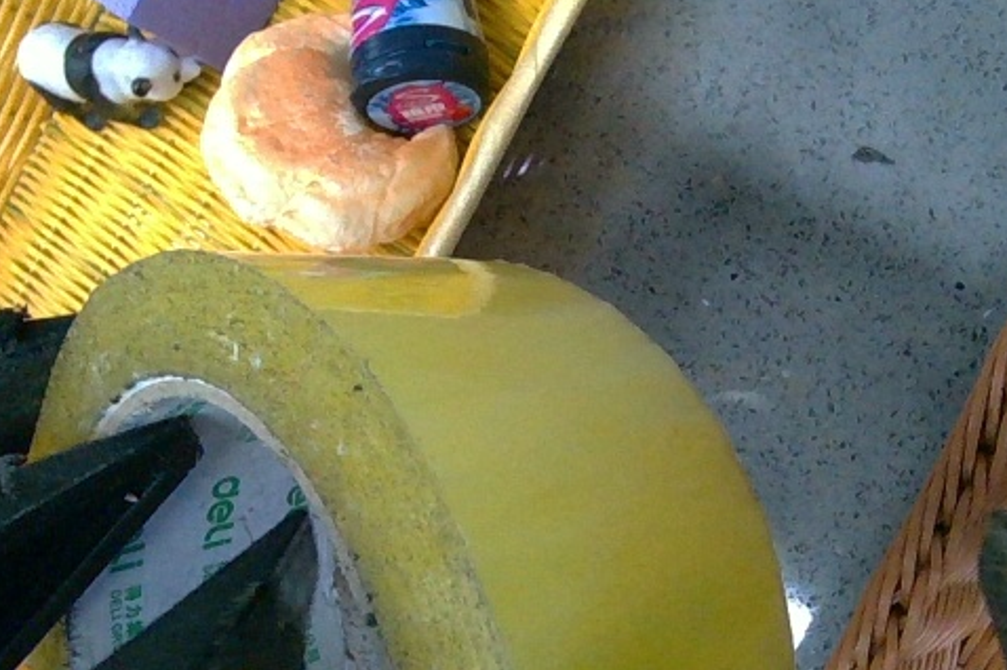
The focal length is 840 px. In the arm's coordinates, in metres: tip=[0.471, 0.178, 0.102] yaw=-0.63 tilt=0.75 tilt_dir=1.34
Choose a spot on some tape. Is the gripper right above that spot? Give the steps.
Tape: at (550, 656)
Spot straight below the gripper: (629, 533)
Error right in the image ≈ -0.001 m
Error up in the image ≈ -0.011 m
Image right, in the arm's axes = (cos(yaw), sin(yaw)) = (cos(-0.63), sin(-0.63)) = (0.808, -0.589)
Image up, in the arm's axes = (-sin(yaw), cos(yaw)) = (0.589, 0.808)
Move = error right * image right + error up * image up = -0.001 * (0.808, -0.589) + (-0.011) * (0.589, 0.808) = (-0.007, -0.008) m
Goal = tip + move = (0.471, 0.178) + (-0.007, -0.008) = (0.464, 0.170) m
Distance to move = sqrt((-0.007)^2 + (-0.008)^2) = 0.011 m
Lined up (within 0.02 m)? 0.011 < 0.02, so yes
